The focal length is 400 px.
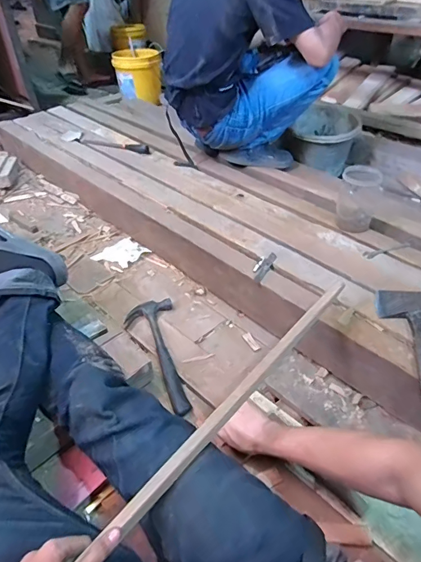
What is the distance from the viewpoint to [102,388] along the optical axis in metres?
0.61

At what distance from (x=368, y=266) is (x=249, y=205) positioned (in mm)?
428

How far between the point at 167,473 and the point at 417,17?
2103 millimetres

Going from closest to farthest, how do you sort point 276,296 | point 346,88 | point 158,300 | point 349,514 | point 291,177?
point 349,514, point 276,296, point 158,300, point 291,177, point 346,88

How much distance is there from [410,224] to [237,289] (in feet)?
1.88

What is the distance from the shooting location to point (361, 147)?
1.63 metres

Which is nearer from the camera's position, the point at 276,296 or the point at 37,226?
the point at 276,296

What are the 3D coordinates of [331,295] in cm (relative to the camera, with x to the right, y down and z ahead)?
(23.2, 2.7, 75.0)

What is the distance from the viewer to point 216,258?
1.02 m

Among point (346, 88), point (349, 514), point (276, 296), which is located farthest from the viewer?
point (346, 88)

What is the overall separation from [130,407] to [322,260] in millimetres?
608

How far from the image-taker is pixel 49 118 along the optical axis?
2.01 meters

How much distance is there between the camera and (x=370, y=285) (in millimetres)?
904

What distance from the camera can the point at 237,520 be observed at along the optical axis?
1.581 ft

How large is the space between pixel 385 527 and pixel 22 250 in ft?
2.97

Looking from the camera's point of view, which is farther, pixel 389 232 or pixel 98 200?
pixel 98 200

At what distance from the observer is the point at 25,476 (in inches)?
21.90

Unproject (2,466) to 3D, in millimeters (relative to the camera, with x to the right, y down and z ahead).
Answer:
(-271, 242, 544)

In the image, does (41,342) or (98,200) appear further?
(98,200)

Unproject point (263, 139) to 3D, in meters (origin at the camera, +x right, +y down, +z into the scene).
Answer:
(0.191, -0.508, 1.408)

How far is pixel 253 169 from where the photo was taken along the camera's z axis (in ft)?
4.82

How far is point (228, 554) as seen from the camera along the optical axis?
0.46m

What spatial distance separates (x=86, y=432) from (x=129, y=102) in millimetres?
2335
